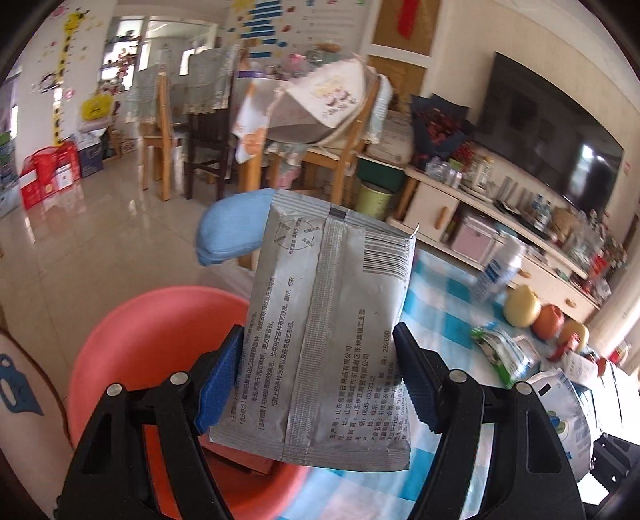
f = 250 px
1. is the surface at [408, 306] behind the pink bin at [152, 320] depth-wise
Yes
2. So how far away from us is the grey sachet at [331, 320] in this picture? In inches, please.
4.2
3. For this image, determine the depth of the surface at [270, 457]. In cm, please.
8.4
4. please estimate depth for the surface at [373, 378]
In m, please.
0.098
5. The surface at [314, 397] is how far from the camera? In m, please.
0.095
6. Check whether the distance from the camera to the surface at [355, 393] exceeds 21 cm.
No
